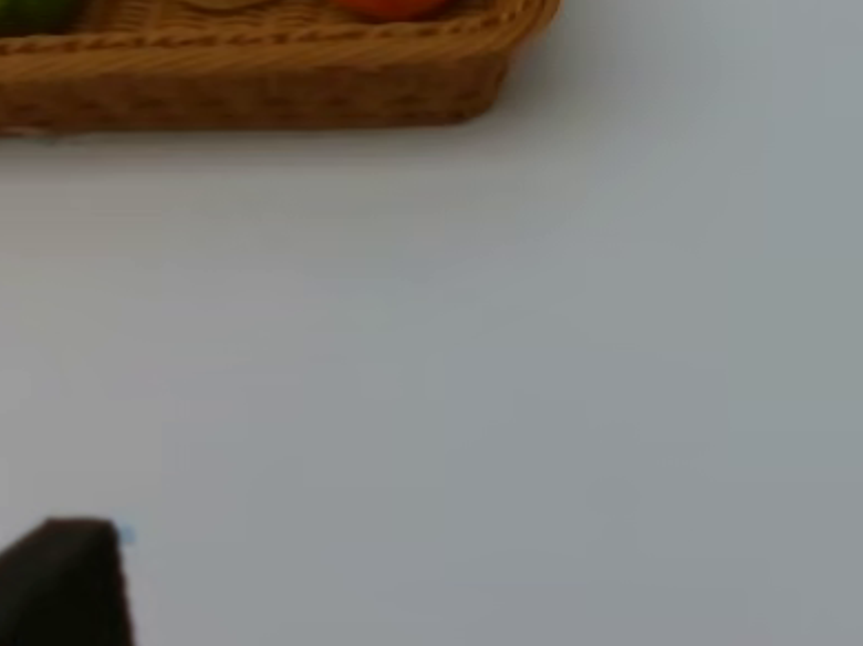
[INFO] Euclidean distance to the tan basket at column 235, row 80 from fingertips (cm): 42.7
